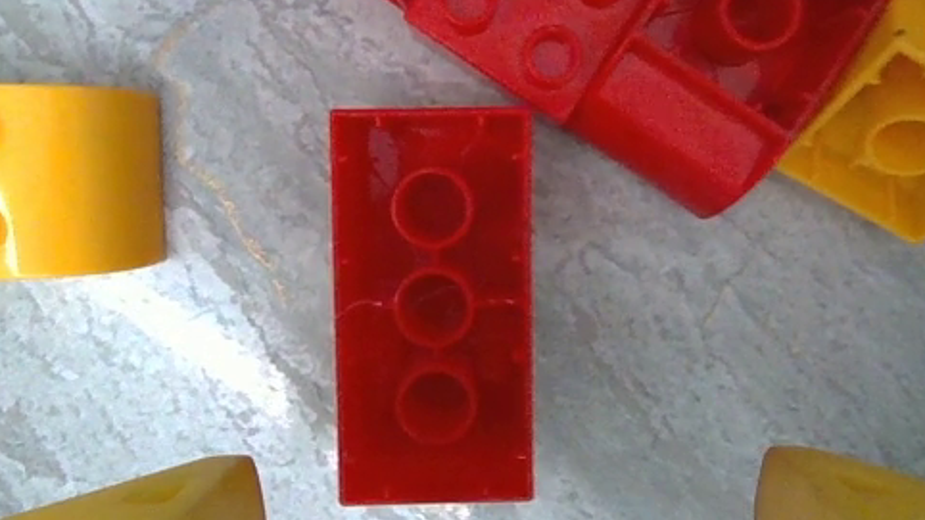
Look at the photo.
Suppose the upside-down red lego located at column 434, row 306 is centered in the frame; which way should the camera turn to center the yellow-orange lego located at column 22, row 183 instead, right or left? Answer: left
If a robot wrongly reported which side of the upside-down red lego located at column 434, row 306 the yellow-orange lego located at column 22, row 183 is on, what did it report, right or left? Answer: right
